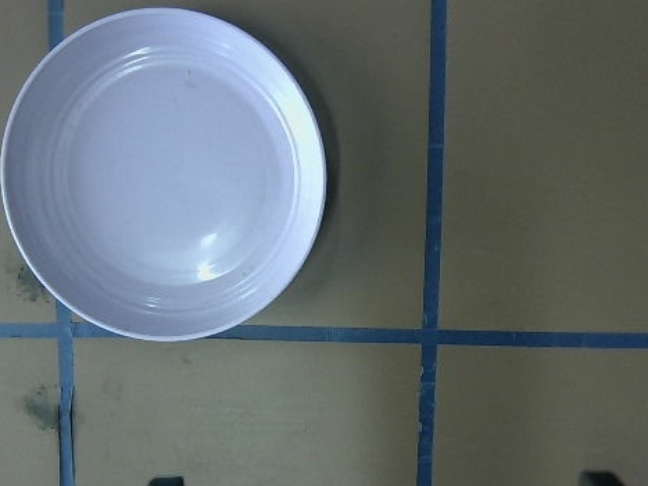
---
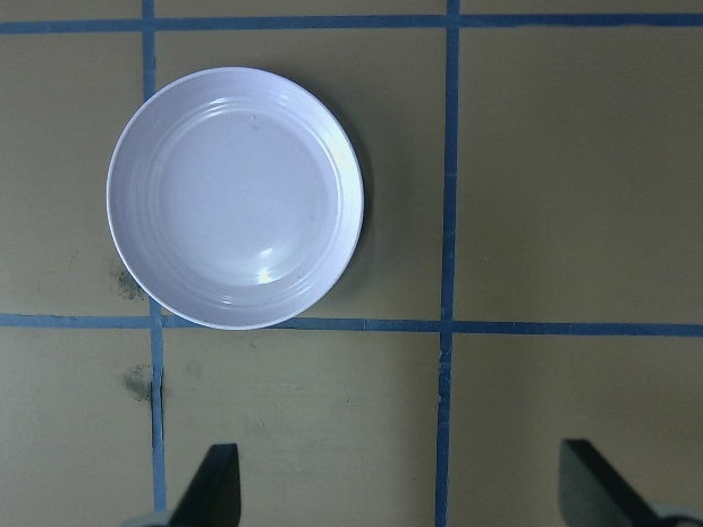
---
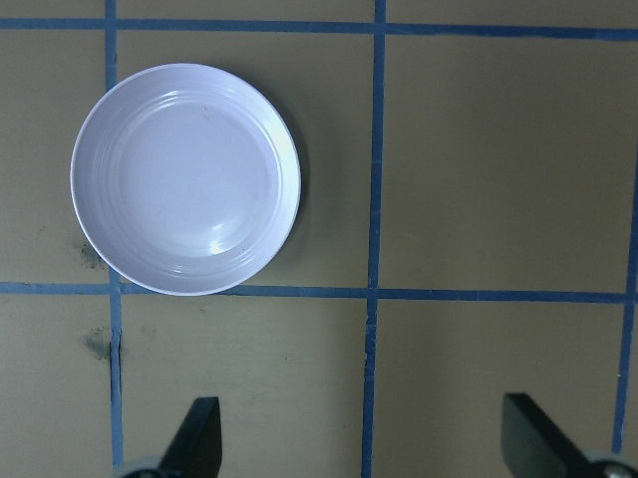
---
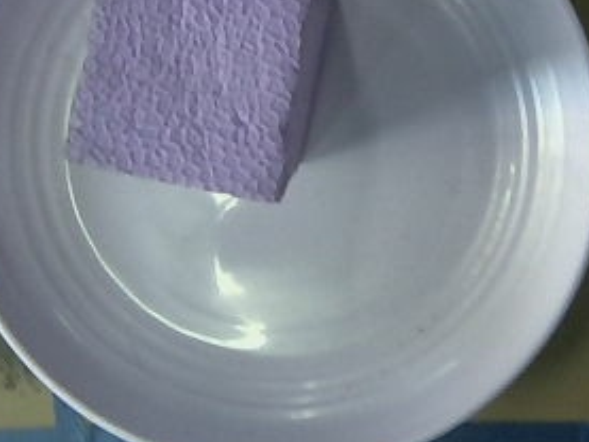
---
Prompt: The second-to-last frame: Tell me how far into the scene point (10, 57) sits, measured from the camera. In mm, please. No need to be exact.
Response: 414 millimetres.

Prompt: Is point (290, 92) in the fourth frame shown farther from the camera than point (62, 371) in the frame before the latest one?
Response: Nope.

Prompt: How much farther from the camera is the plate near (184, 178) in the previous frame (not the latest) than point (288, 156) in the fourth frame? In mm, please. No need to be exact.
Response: 158 millimetres.

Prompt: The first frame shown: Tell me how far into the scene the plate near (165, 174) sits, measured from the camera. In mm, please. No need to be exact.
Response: 412 millimetres.

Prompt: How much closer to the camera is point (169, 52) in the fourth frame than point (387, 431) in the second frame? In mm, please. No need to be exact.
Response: 180 millimetres.

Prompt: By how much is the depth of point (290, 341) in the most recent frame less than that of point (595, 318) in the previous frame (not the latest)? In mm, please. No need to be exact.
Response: 102 millimetres.

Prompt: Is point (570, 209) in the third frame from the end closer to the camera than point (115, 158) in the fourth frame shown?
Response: Nope.

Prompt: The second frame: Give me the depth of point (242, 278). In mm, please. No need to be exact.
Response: 429 millimetres.

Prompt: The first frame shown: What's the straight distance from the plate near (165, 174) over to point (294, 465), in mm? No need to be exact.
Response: 210 millimetres.

